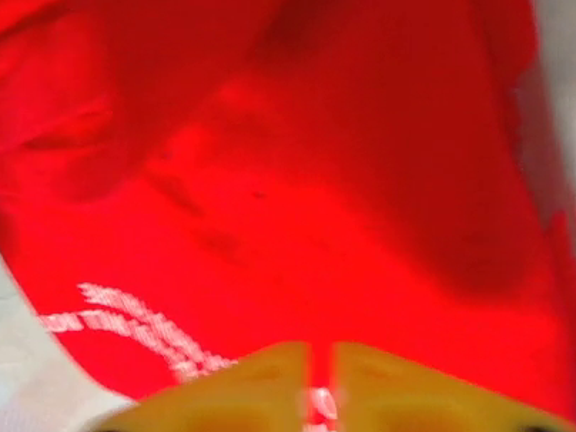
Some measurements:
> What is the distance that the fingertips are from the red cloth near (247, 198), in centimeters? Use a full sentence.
From the fingertips, the distance to the red cloth near (247, 198) comes to 5.2 centimeters.
